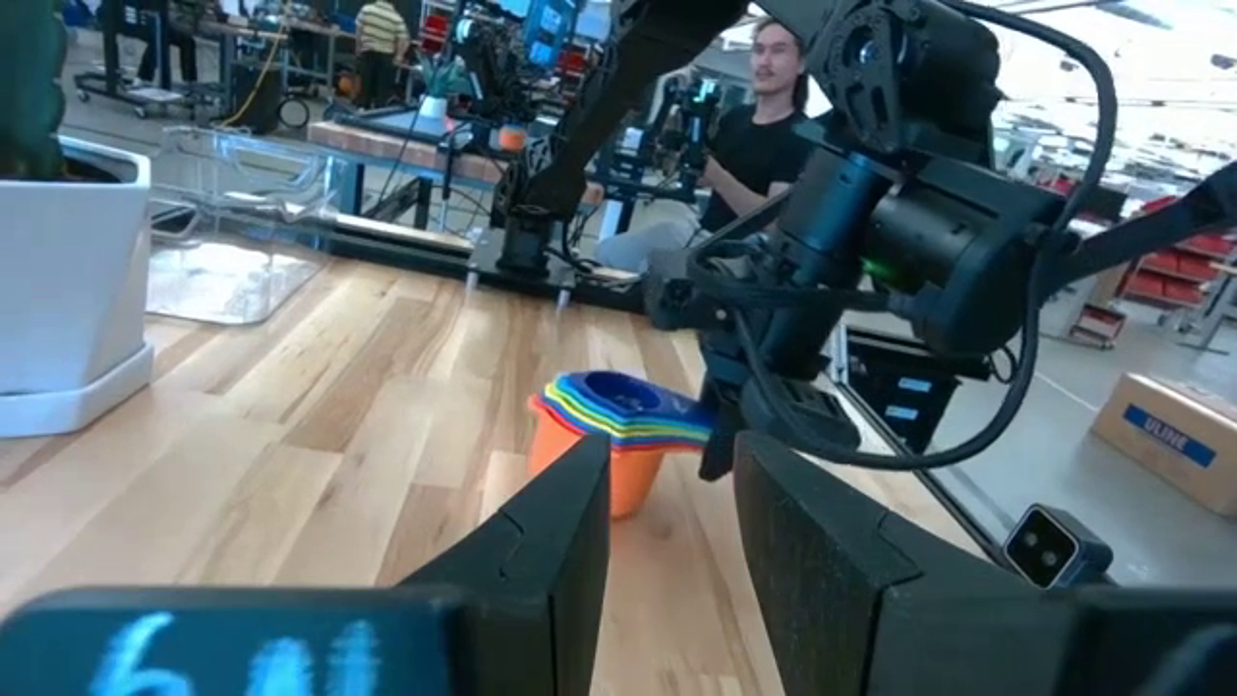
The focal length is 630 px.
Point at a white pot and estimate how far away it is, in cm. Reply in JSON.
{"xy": [74, 238], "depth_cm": 30.9}
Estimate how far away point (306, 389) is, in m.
0.440
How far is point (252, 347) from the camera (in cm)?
47.6
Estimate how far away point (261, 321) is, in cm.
52.0
